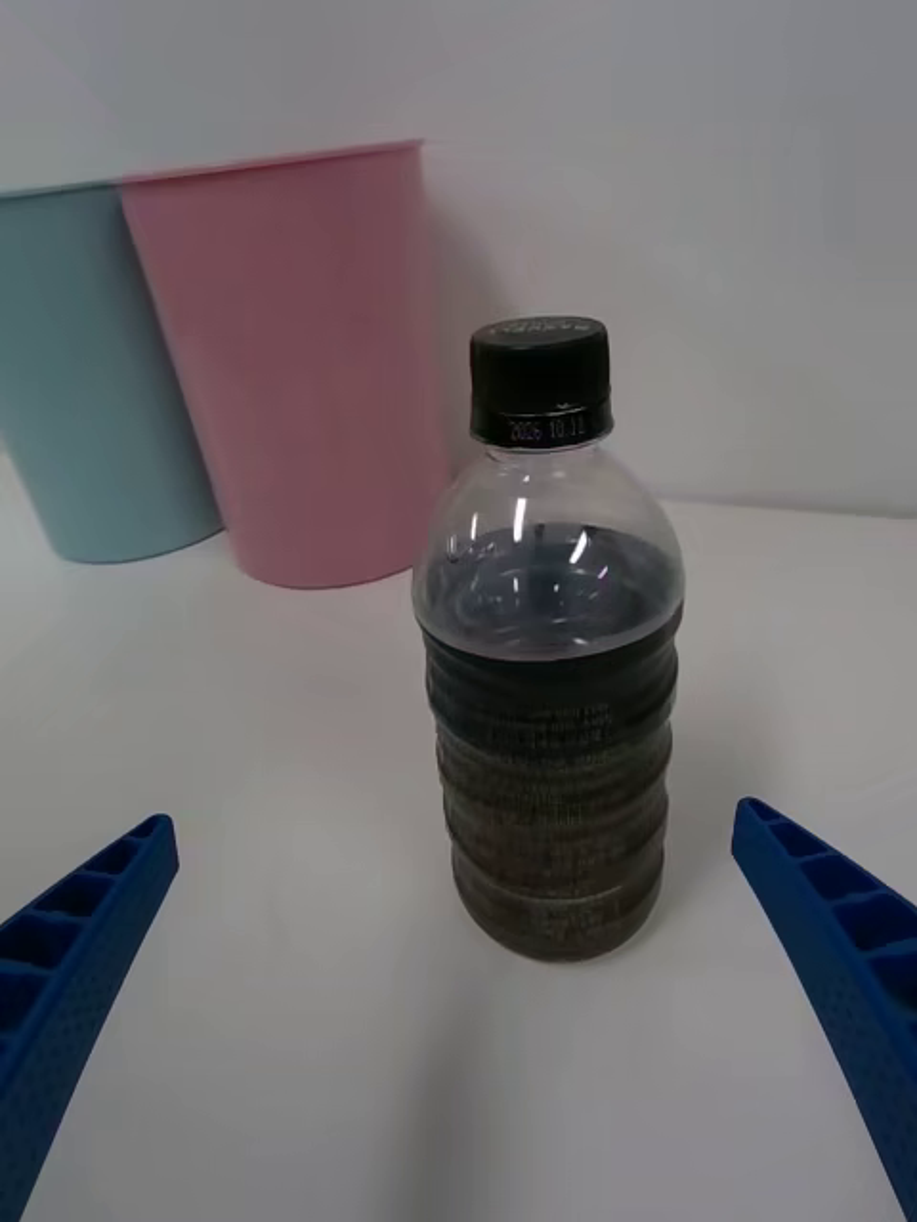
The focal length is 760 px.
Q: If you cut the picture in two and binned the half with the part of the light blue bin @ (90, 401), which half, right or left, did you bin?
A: Left.
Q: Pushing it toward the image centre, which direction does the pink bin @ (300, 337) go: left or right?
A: Right.
